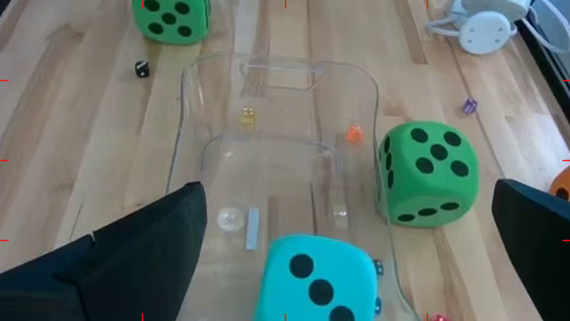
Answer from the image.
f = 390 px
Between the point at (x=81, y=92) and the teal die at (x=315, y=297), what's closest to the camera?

teal die at (x=315, y=297)

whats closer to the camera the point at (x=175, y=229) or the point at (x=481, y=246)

point at (x=175, y=229)

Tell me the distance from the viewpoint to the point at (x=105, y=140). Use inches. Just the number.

16.1

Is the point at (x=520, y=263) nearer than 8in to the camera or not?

yes

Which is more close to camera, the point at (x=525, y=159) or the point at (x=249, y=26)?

point at (x=525, y=159)

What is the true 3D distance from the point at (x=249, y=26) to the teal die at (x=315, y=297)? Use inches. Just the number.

15.2

